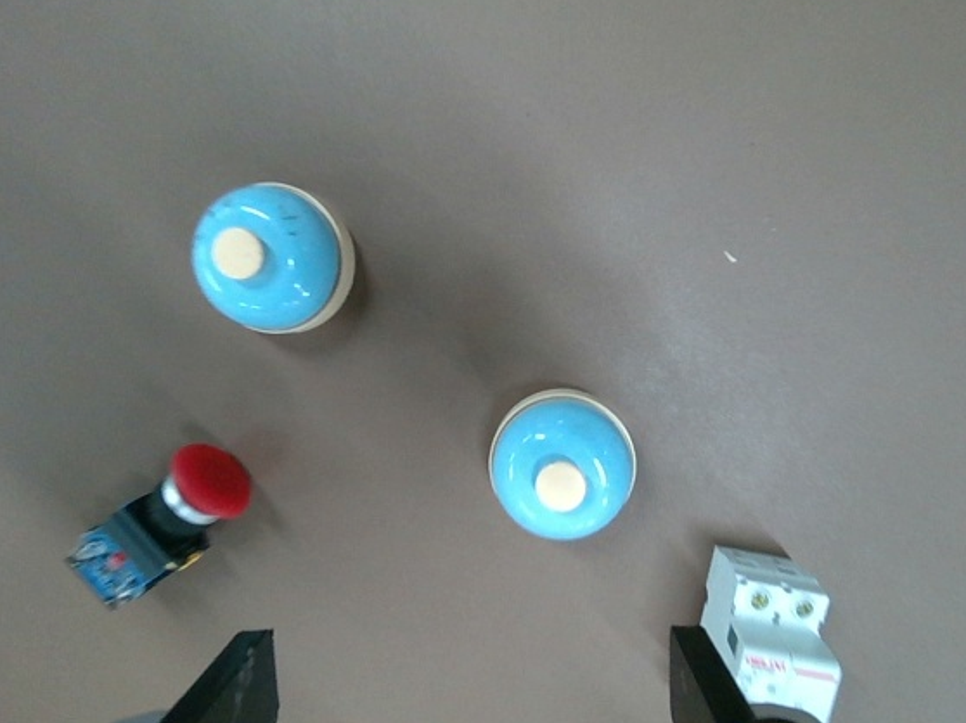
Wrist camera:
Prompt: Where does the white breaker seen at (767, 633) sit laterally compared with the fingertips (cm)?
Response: Right by 10.6 centimetres

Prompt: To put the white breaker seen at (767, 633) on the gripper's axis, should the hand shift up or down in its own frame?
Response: Down

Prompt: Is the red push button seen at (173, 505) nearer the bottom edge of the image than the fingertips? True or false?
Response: False

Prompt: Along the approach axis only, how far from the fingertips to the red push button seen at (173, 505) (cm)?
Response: Approximately 12.2 centimetres

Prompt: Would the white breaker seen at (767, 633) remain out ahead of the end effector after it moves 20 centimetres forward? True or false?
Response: False

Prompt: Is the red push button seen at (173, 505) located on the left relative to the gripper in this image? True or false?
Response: True

